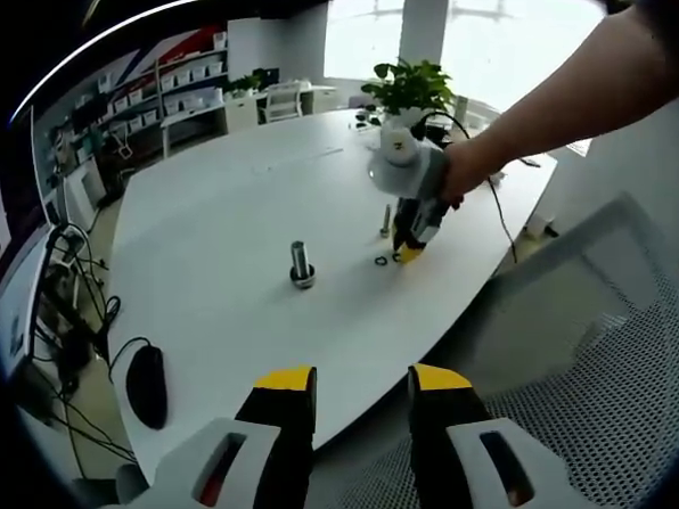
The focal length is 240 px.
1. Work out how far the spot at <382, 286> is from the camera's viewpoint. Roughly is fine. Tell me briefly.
The spot at <382, 286> appears at a camera distance of 34 cm.
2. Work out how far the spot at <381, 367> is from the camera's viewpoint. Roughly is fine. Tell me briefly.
The spot at <381, 367> appears at a camera distance of 25 cm.
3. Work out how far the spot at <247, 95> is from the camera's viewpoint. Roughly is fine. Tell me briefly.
The spot at <247, 95> appears at a camera distance of 259 cm.
